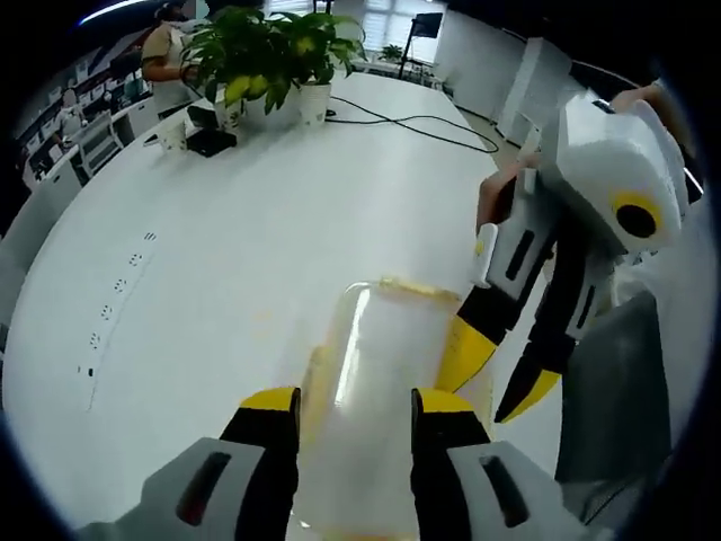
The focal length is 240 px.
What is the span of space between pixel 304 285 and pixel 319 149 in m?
0.297

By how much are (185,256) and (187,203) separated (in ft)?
0.373

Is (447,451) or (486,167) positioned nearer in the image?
(447,451)

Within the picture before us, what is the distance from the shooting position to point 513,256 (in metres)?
0.093

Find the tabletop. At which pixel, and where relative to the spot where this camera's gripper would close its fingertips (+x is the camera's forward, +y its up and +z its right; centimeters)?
[225, 248], offset (12.6, 8.7, -15.0)

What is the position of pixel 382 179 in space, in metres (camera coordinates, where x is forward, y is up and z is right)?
(0.360, 0.161, 0.044)

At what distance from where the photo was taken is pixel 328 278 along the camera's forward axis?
245mm

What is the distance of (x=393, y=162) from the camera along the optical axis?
39.8 centimetres

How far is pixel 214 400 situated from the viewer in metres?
0.162

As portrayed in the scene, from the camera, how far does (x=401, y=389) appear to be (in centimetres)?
19.3

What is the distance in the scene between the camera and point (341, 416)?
0.174 meters

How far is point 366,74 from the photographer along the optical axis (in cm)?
108.0

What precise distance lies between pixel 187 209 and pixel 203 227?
0.063m

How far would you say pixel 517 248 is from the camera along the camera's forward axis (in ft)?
0.304

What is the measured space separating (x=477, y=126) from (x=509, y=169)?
472.7 centimetres

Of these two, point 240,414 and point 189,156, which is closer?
point 240,414

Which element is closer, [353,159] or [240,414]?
[240,414]

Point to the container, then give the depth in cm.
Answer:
[376, 395], 18.8 cm

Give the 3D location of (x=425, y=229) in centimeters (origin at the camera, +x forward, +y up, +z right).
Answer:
(30.7, 6.8, 9.4)
